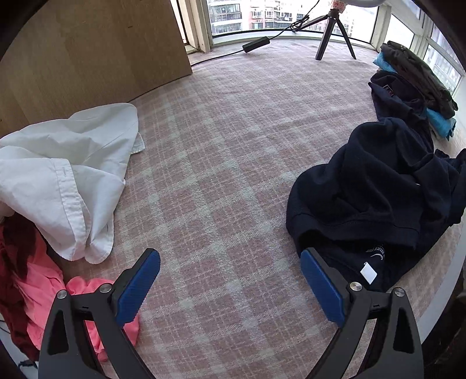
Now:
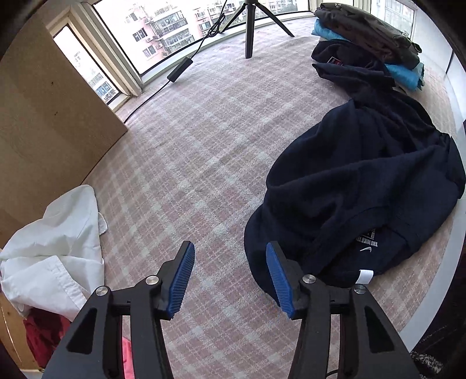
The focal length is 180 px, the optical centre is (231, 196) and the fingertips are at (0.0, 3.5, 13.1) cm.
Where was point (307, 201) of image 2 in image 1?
[369, 180]
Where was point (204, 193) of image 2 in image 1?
[276, 141]
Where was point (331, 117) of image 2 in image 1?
[389, 123]
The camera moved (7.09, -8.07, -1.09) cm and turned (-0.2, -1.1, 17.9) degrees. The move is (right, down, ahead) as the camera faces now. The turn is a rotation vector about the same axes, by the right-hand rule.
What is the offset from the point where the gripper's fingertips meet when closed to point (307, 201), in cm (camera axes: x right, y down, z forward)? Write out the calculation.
Same point in image 1: (369, 180)
Lens distortion: too large to triangulate
Estimated depth ≈ 15.4 cm
Right of the camera ≈ 7.0 cm
Down from the camera ≈ 0.5 cm
From the fingertips = (right, down, depth) - fingertips = (7.0, 0.5, 15.4) - (0.0, 3.5, 13.1) = (7.0, -3.0, 2.3) cm
Between the fingers? no
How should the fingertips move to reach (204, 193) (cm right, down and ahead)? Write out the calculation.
Same point in image 1: (276, 141)
Lens distortion: small
Without the rotation = (276, 141) rotated by (0.2, 1.1, -17.9) degrees = (260, 128)
Shift in y = 128 - 193 = -65 px
Pixels from centre = 128 - 196 = -68 px
Depth = (focal length * move down - pixels from centre * move ahead) / shift = (180 * (-8.07) - (-68) * (-1.09)) / (-65) = (-1452.6 - 74.12) / (-65) = -1526.72 / (-65) = 23.5 cm
Right of the camera = (x - centre x) * depth / focal length = (204 - 231) * 23.5 / 180 = -3.5 cm
Down from the camera = (y - centre y) * depth / focal length = (193 - 196) * 23.5 / 180 = -0.4 cm
From the fingertips = (right, down, depth) - fingertips = (-3.5, -0.4, 23.5) - (0.0, 3.5, 13.1) = (-3.5, -3.9, 10.4) cm
Between the fingers? no
